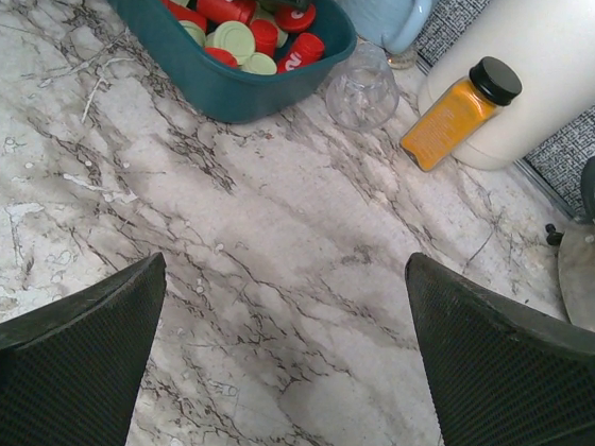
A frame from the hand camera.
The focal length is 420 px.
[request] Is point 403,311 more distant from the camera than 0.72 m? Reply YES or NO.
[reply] NO
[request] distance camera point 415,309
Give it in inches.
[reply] 5.4 in
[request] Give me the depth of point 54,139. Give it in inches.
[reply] 10.8 in
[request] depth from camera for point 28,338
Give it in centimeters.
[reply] 7.9 cm
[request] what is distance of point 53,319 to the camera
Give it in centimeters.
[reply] 9.0 cm
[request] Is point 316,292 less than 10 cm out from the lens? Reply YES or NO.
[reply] NO
